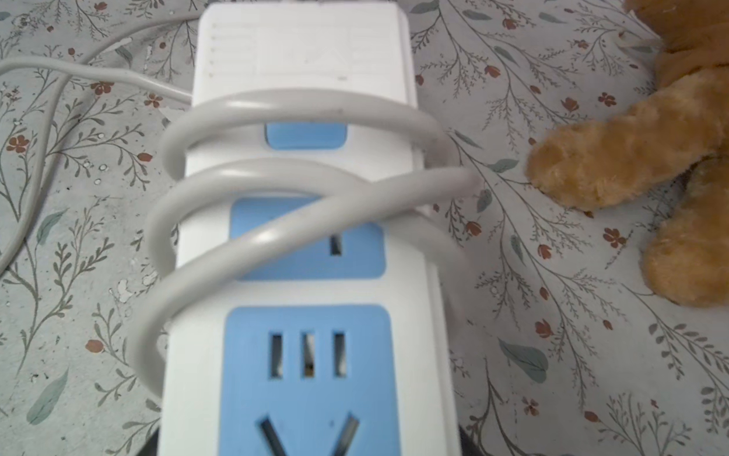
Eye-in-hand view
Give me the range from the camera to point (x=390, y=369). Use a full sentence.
In camera coordinates, point (x=390, y=369) has a depth of 9.0 centimeters.
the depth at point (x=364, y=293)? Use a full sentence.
Looking through the camera, point (x=364, y=293) is about 9.3 centimeters away.
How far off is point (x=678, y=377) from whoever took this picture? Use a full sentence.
The range from the camera to point (x=678, y=377) is 29.5 centimeters.
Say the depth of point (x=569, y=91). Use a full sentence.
Point (x=569, y=91) sits 40.3 centimeters from the camera.
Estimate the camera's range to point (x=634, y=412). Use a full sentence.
From the look of it, point (x=634, y=412) is 27.8 centimeters from the camera.
